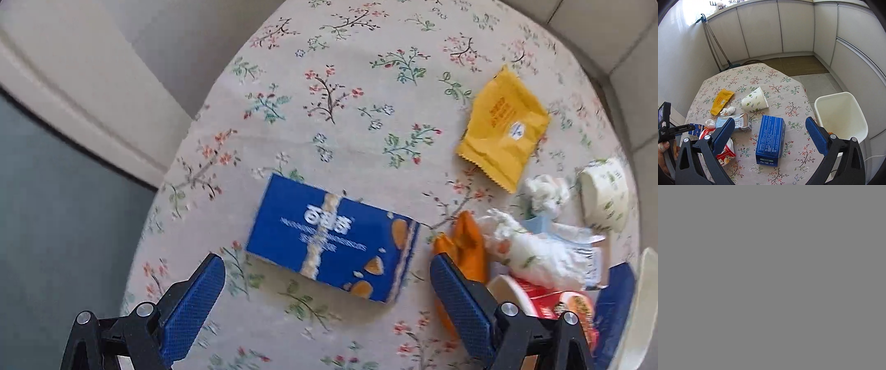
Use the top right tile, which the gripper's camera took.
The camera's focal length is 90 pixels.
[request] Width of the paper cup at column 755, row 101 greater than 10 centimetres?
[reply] no
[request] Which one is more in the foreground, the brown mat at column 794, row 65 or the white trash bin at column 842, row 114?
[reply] white trash bin
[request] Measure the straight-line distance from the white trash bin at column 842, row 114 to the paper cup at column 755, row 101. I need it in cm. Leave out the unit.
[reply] 42.4
